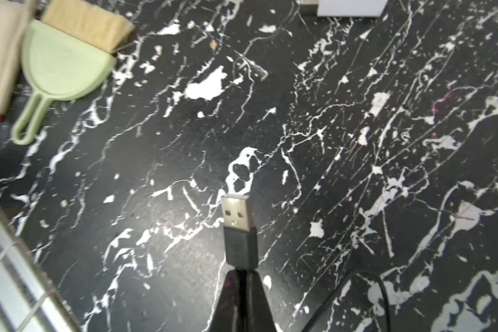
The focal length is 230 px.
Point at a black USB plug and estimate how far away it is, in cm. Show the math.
Position in the image: (240, 235)
Edges: (237, 195), (243, 269)
Apparent size = √((243 - 237)² + (269 - 195)²) = 74 px
True size ≈ 2.7 cm
Depth = focal length × true size / apparent size = 230 × 2.7 / 74 = 8.4 cm
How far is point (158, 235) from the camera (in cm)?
19.0
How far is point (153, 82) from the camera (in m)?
0.22
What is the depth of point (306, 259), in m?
0.17
